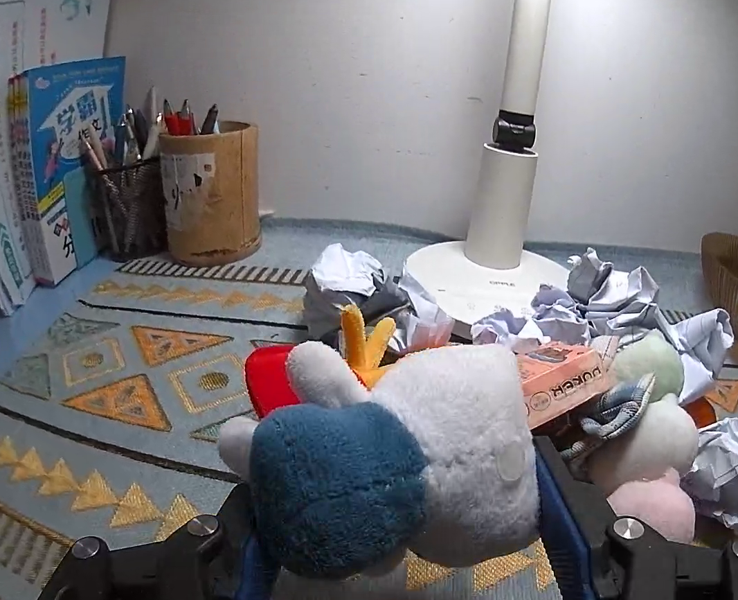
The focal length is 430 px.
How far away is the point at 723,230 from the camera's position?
36.0 cm

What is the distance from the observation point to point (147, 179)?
36.9cm

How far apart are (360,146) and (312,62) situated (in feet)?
0.33

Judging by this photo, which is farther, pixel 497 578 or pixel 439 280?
pixel 439 280

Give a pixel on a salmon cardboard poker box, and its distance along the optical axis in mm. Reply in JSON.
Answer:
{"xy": [564, 387], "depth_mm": 144}

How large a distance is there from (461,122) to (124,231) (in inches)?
13.81

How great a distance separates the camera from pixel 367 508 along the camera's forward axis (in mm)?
68

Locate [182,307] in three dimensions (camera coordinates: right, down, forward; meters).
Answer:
(-0.146, 0.004, 0.311)

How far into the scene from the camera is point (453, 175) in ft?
1.31

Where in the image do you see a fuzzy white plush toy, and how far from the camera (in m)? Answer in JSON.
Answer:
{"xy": [418, 445], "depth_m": 0.075}

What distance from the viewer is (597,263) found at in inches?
9.49

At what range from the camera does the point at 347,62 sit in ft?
1.19

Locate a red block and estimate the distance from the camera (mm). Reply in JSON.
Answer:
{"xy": [270, 380], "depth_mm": 100}

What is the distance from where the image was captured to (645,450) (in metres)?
0.12

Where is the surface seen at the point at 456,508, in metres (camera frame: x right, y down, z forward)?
(0.016, 0.040, 0.073)

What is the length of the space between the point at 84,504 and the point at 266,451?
0.532 feet

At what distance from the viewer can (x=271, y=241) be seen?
0.42m

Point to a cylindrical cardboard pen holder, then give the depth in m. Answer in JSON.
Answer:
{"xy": [210, 192], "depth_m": 0.341}

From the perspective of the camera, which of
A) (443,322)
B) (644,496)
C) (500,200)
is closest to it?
(644,496)

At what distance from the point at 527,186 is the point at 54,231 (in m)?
0.44

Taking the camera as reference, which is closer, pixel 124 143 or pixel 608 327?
pixel 608 327
